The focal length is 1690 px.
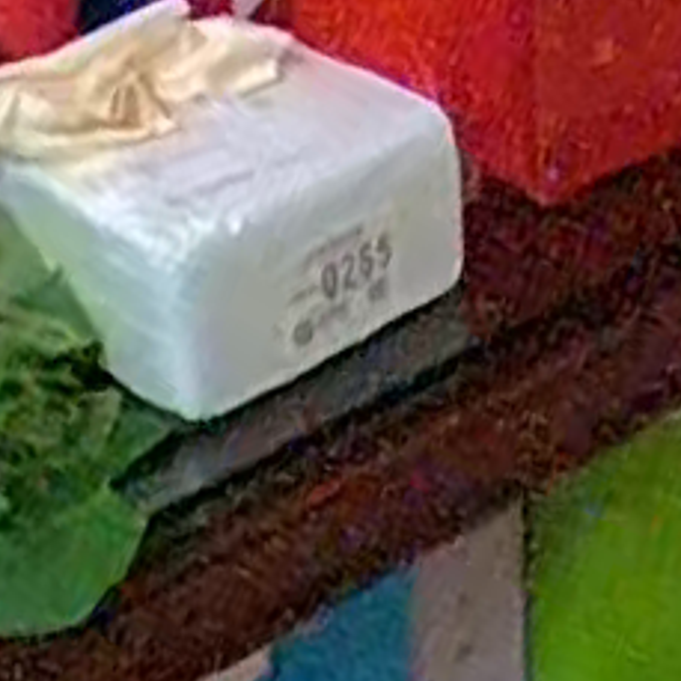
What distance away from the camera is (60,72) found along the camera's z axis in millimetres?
649

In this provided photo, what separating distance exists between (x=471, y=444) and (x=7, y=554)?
7.81 inches

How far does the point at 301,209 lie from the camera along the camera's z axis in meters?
0.61

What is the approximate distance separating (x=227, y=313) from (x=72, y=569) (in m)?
0.11

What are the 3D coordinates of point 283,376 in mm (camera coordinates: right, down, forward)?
(-21, 13, 629)

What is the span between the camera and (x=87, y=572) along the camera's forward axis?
574 mm

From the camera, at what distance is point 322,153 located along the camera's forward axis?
0.63 metres

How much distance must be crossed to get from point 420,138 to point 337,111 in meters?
0.03

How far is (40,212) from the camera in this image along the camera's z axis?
628 mm

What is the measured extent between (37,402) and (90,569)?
0.06m

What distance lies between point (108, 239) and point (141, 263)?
1.7cm

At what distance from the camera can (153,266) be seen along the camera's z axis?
587 mm

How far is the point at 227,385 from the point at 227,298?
36mm

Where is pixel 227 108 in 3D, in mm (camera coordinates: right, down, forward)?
(-43, -90, 649)

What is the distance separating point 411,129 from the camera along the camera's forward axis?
64.8 centimetres

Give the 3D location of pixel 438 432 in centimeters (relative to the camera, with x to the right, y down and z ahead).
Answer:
(3.8, 3.5, 66.9)

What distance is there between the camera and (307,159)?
2.035 feet

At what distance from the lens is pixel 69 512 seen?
0.57m
